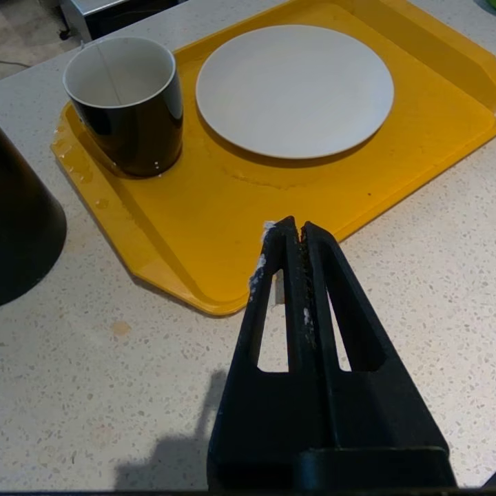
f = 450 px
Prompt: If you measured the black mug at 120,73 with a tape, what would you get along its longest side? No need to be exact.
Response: ~117 mm

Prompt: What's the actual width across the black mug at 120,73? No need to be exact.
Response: ~82 mm

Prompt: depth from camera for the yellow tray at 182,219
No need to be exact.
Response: ~401 mm

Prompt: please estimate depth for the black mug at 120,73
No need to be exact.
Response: ~400 mm

